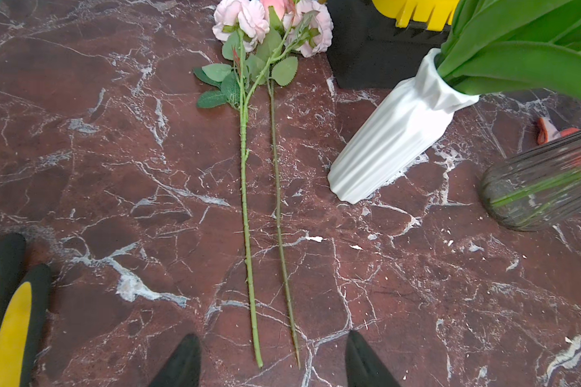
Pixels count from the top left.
Operator: Which way could the green stem at column 285, row 274 slide in the image and risk hitting the white vase at column 410, row 119, right or left?
Robot: right
Operator: Moving rightward in the image from the green stem at column 285, row 274, is the gripper heading toward or away from the white vase at column 410, row 119?
Robot: toward
